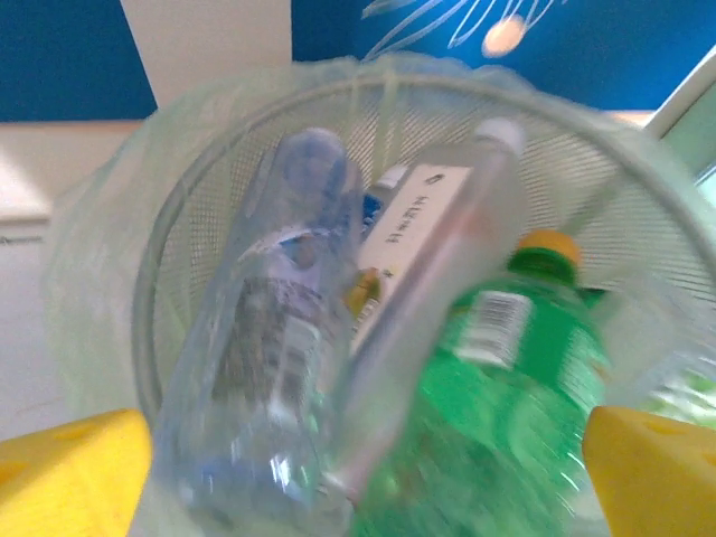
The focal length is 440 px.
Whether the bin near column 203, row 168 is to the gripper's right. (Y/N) N
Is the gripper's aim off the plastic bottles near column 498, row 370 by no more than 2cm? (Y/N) N
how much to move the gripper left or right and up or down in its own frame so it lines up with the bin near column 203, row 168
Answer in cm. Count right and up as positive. [-7.1, 2.8]
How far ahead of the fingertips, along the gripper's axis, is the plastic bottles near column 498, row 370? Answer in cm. 4.3
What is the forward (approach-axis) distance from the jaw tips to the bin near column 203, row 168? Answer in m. 0.123
